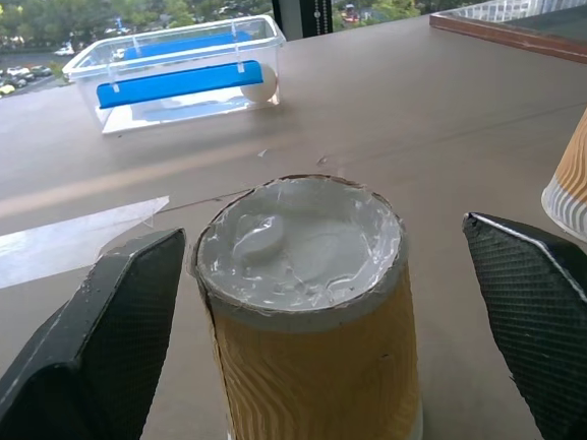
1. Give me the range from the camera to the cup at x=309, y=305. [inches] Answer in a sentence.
The depth is 3.2 in.
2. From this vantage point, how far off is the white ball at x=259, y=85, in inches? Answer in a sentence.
Its depth is about 15.2 in.
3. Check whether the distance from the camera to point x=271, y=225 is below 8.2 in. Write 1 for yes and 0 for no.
1
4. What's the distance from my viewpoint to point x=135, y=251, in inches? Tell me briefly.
Approximately 3.1 in.
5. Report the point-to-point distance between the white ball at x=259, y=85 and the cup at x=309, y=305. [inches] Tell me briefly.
About 13.4 in.
